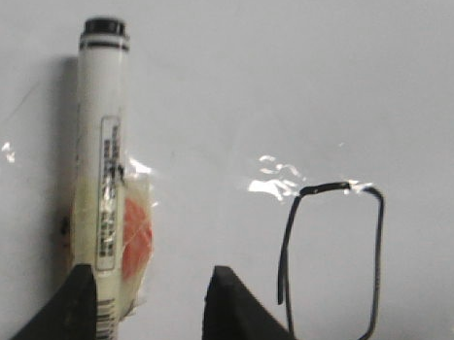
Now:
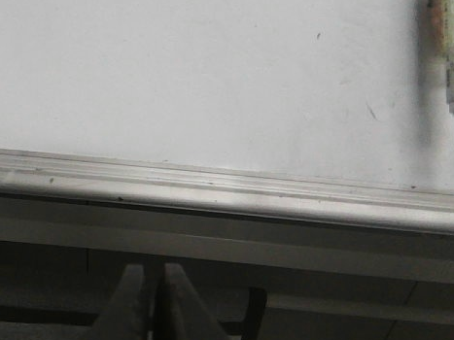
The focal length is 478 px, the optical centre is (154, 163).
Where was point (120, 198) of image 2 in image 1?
out of view
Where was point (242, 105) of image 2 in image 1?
out of view
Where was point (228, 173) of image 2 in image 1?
out of view
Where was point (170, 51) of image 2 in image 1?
out of view
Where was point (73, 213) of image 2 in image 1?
out of view
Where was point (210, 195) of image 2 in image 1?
out of view
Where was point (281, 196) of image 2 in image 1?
out of view
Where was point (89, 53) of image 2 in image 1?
out of view
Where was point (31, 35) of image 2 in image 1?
out of view
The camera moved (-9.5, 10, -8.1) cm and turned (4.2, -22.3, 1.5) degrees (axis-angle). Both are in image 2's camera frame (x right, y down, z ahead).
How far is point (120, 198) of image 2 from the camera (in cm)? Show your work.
In image 1: out of view, so can't triangulate
Estimated depth ≈ 22.4 cm
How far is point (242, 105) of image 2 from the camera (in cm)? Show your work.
In image 1: out of view, so can't triangulate
Estimated depth ≈ 22.7 cm
